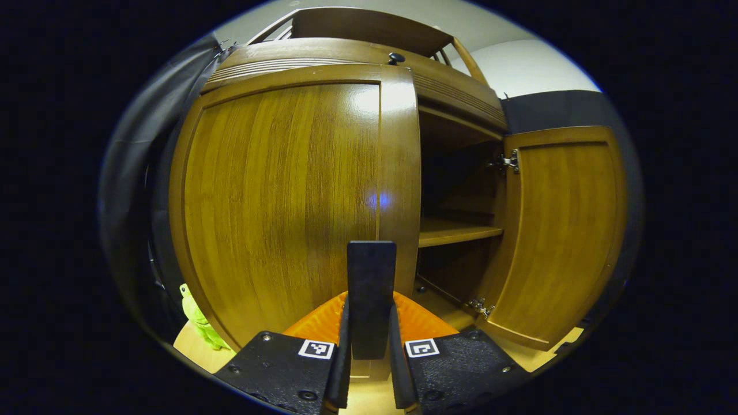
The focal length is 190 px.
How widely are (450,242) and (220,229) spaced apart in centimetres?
30.2

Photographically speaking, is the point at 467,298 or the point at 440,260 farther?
the point at 440,260

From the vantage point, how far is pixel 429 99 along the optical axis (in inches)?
8.27

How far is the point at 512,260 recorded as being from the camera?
0.273m

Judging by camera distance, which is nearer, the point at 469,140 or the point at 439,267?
the point at 469,140

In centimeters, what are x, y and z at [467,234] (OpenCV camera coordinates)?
(17.1, 4.7, 28.3)

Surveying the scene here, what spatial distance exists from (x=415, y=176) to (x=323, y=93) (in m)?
0.122

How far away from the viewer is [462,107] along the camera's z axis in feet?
0.741

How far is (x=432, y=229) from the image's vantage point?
336 mm

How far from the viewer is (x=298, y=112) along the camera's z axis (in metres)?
0.132

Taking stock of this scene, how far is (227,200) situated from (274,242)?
0.206ft

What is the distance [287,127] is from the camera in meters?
0.132

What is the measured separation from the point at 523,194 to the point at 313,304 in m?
0.384

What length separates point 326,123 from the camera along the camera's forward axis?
5.39 inches

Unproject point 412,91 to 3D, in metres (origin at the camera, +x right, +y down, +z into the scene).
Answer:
(0.042, -0.130, 0.139)

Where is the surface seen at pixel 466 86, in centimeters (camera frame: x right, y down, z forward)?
(18.5, -26.7, 23.2)

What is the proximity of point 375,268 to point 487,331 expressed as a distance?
1.473 feet

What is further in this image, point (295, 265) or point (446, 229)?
point (446, 229)

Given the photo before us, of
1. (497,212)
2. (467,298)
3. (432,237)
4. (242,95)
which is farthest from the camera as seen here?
(467,298)

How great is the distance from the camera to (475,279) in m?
0.374

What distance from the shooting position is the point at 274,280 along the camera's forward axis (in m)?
0.146

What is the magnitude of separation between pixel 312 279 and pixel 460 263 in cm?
42.2

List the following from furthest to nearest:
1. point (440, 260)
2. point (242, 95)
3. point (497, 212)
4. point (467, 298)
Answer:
1. point (440, 260)
2. point (467, 298)
3. point (497, 212)
4. point (242, 95)
